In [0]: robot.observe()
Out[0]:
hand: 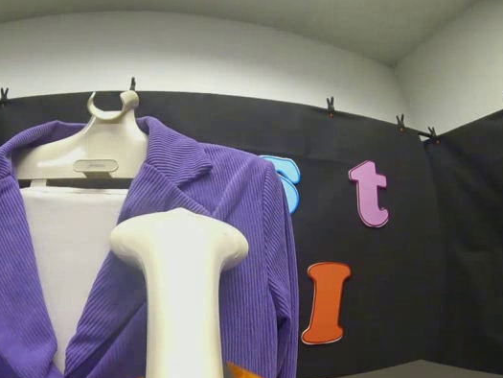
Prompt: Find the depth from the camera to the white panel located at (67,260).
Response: 24.8 cm from the camera.

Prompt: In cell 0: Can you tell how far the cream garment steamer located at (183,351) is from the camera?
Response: Roughly 10.6 cm from the viewpoint.

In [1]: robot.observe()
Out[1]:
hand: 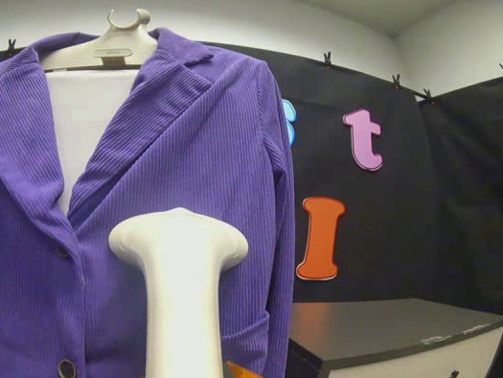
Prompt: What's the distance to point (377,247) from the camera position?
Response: Approximately 112.0 cm.

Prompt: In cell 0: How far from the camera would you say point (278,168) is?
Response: Somewhere near 112.0 cm.

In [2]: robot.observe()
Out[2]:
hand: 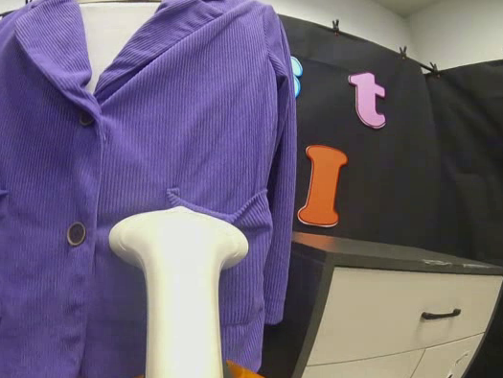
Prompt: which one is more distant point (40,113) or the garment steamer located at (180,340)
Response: Probably point (40,113).

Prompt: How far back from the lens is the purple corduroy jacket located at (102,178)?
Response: About 26.0 cm.

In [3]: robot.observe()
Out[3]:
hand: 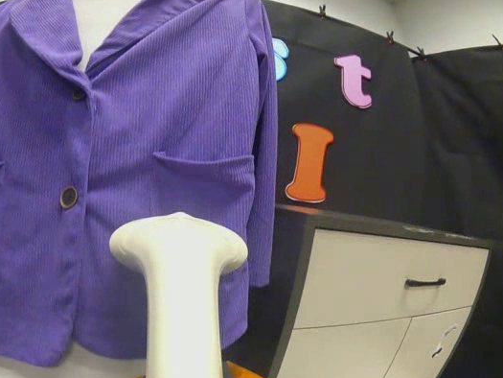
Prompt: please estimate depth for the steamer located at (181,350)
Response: The camera is 10.7 cm from the steamer located at (181,350).

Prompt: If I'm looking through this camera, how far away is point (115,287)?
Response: 26.6 cm, roughly.

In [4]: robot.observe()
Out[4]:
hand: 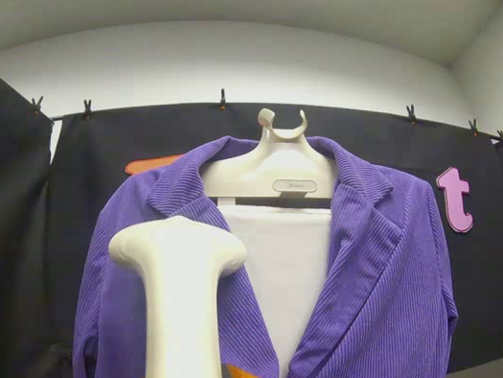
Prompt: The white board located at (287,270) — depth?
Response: About 30.1 cm.

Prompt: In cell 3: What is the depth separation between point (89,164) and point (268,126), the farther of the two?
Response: I'd say 14.1 cm.

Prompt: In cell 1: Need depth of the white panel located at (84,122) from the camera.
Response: It's about 29.2 cm away.

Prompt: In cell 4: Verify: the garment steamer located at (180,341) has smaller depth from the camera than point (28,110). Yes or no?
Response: yes

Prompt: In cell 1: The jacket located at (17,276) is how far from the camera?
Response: Roughly 21.2 cm.

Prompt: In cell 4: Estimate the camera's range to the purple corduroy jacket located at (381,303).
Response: It's 27.9 cm away.

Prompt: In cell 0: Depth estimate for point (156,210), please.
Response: Depth: 27.9 cm.

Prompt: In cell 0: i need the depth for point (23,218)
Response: Its depth is about 24.9 cm.

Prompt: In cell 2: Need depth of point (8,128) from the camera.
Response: It's about 25.3 cm away.

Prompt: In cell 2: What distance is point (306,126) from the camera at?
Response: 112.1 cm or so.

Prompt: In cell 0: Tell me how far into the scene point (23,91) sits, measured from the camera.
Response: Around 127.5 cm.

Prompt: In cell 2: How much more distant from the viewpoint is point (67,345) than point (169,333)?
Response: By about 10.8 cm.

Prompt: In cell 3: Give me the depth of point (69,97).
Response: The depth is 27.7 cm.

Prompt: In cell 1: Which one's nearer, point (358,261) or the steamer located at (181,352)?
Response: The steamer located at (181,352).

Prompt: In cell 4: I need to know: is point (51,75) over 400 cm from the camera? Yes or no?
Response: no

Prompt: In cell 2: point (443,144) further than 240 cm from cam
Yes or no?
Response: no

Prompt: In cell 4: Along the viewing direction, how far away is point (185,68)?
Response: It's 172.7 cm away.

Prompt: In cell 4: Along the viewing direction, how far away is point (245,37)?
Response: It's 198.1 cm away.

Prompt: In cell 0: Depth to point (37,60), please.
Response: 142.0 cm, roughly.

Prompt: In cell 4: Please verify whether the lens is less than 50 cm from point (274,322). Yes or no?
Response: yes

